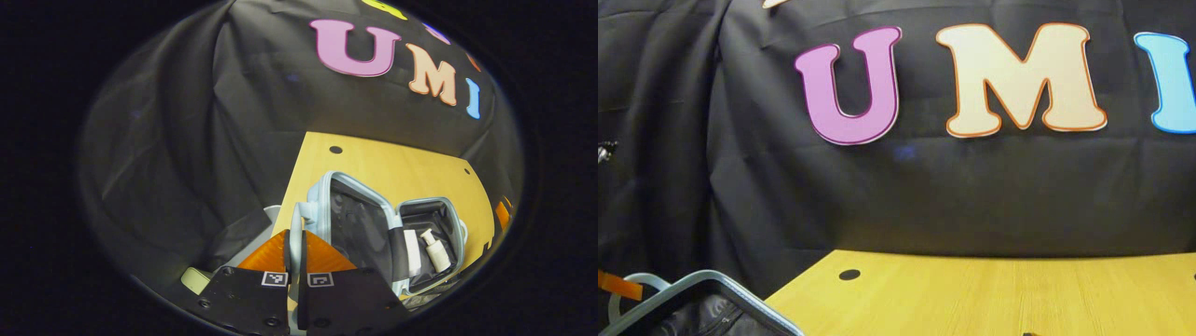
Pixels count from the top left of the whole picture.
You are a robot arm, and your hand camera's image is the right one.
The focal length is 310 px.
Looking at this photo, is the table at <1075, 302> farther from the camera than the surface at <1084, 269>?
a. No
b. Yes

a

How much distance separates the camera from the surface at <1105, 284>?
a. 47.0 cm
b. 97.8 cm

a

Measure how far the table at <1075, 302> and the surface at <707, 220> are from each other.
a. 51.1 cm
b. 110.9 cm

b

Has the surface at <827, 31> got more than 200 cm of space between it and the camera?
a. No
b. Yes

a

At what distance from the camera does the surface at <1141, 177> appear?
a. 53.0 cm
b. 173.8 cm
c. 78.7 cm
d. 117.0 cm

a

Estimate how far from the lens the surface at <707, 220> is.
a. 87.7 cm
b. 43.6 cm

a

